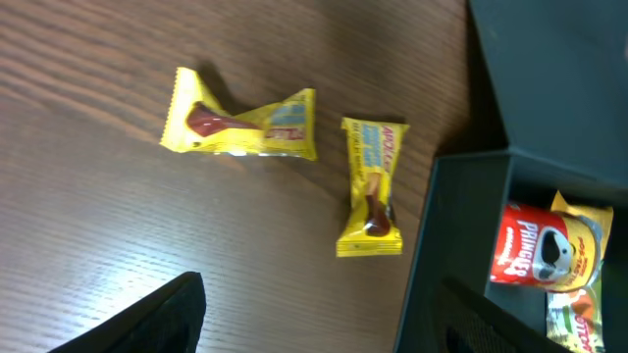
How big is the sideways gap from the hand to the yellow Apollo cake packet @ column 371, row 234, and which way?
Right: 41 millimetres.
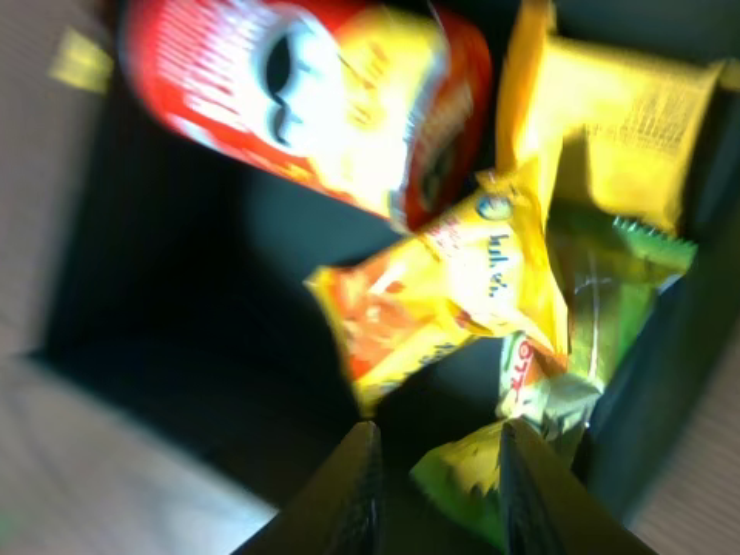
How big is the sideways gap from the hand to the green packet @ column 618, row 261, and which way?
Right: 63 millimetres.
